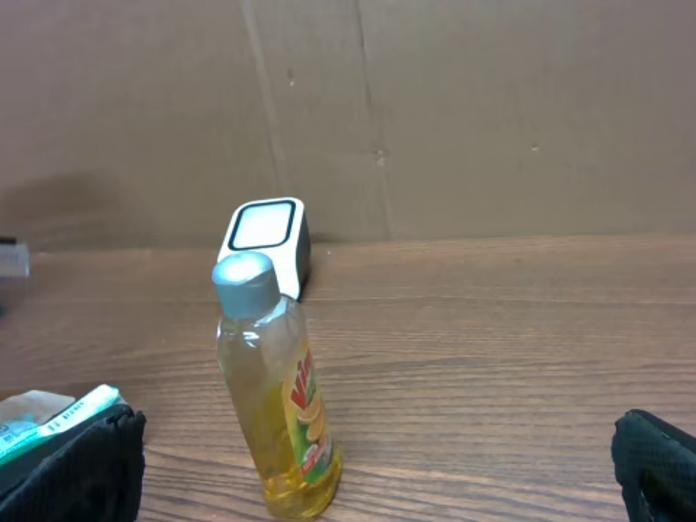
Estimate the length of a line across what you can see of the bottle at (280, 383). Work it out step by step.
Real span ~ 4.6 cm
Endpoints: (232, 396), (316, 374)
Span in pixels = sqrt((316 - 232)**2 + (396 - 374)**2) = 87 px
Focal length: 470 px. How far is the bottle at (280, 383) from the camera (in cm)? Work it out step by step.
Distance = focal length * real span / span in pixels = 470 * 4.6 / 87 = 24.9 cm
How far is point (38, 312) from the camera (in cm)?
59.1
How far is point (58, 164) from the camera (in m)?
0.734
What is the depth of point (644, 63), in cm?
50.1
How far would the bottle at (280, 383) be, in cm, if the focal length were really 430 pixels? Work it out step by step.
Distance = focal length * real span / span in pixels = 430 * 4.6 / 87 = 22.7 cm
